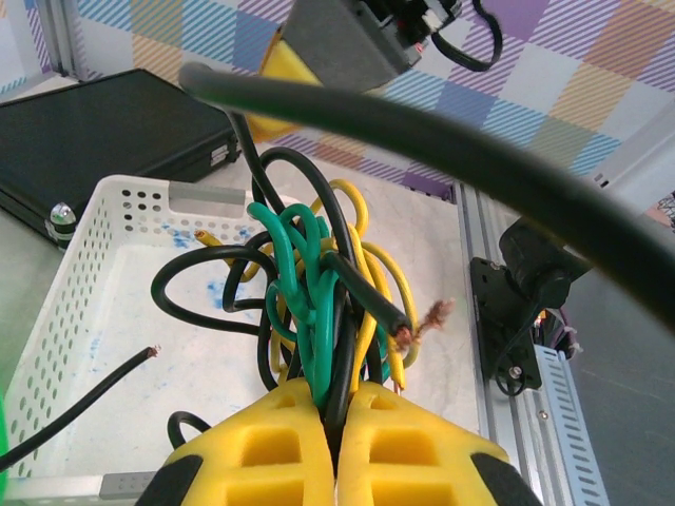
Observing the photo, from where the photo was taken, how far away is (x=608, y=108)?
650mm

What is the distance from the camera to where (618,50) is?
1.961 ft

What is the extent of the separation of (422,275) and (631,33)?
45.7 centimetres

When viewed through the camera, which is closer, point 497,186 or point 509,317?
point 497,186

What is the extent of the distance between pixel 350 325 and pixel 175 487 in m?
0.04

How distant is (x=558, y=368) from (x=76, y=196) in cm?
58.0

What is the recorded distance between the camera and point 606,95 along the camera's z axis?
63.9cm

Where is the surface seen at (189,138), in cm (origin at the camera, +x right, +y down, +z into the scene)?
(-18.3, -14.9, 53.3)

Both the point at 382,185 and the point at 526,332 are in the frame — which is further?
the point at 382,185

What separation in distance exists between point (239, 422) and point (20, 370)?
274 mm

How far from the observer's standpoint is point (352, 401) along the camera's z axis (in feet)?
0.27

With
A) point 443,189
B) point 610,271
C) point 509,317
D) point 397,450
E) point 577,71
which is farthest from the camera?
point 443,189

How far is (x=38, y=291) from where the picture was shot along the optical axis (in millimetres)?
400

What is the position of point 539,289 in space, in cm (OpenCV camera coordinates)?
(22.1, 3.7, 43.7)

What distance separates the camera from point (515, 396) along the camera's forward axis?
459 mm

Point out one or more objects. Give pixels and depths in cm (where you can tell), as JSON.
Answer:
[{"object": "white perforated tray", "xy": [63, 316], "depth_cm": 32.9}, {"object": "loose black wire", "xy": [87, 401]}, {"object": "cables", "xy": [316, 279]}]

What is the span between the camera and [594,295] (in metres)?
0.63

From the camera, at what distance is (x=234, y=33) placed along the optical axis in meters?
0.67
